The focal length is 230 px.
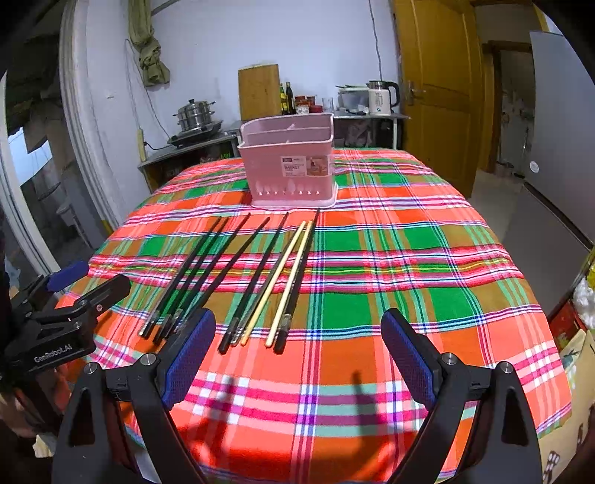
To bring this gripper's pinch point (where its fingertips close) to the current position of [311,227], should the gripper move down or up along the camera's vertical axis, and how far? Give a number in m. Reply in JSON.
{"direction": "up", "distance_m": 0.068}

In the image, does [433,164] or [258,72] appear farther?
[433,164]

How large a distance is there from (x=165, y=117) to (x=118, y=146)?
2.161 ft

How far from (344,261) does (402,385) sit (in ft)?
0.498

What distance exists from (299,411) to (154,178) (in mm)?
1770

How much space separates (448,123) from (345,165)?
1.545 meters

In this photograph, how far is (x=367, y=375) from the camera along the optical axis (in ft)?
0.506

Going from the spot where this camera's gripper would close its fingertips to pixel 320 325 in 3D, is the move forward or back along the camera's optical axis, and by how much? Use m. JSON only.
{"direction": "forward", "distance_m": 0.070}

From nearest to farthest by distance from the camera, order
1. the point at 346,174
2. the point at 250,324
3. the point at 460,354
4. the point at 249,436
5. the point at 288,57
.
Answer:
the point at 249,436
the point at 460,354
the point at 250,324
the point at 346,174
the point at 288,57

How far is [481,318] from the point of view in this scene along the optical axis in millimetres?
162

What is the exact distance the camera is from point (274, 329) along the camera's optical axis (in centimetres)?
19.8

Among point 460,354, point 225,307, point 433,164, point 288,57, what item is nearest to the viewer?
point 460,354

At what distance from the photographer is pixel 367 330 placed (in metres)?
0.186

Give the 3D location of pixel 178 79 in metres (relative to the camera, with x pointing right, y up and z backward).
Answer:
(-0.945, 1.377, -1.277)

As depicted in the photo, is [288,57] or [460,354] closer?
[460,354]

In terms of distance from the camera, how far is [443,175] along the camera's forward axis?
5.059ft

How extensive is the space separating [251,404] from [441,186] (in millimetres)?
458

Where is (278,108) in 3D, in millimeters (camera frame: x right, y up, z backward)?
(-130, 1054, -1468)

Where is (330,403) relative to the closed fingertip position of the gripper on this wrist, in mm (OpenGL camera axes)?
(24, -78, -12)

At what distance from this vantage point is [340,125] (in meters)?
1.524

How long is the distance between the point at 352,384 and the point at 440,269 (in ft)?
0.540

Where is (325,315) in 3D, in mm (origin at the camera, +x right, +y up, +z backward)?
(28, -61, -207)

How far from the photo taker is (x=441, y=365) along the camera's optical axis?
64 mm

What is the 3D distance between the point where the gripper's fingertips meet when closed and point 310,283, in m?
0.112

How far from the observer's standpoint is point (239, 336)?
19.9 cm

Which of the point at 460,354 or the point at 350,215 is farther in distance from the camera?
the point at 350,215

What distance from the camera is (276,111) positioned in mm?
1485
